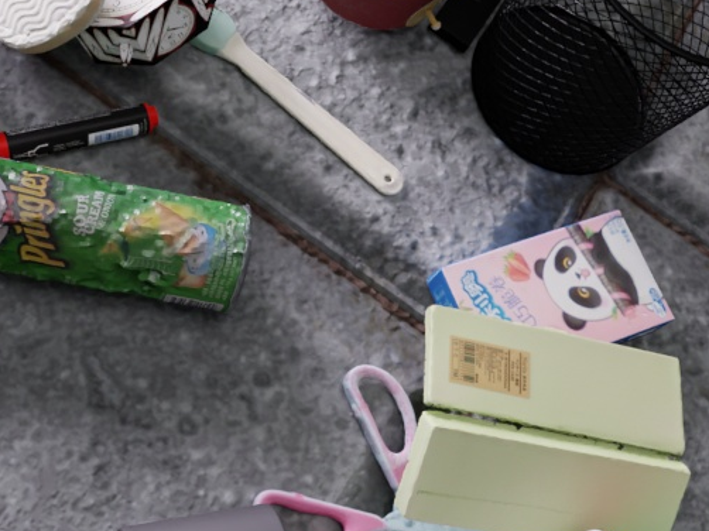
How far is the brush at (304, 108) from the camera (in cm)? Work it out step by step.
Opposite edges: (206, 26), (403, 182)
Real size parallel to the image plane ≈ 17.9 cm
Size in pixels = √((403 - 206)² + (182 - 26)²) = 251 px
Focal length ≈ 1300 px
Depth = focal length × real size / size in pixels = 1300 × 17.9 / 251 = 92.7 cm
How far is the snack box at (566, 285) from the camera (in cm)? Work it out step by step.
Opposite edges: (435, 303), (634, 238)
Real size parallel to the image plane ≈ 14.5 cm
Size in pixels = √((634 - 435)² + (303 - 238)²) = 209 px
Depth = focal length × real size / size in pixels = 1300 × 14.5 / 209 = 90.2 cm
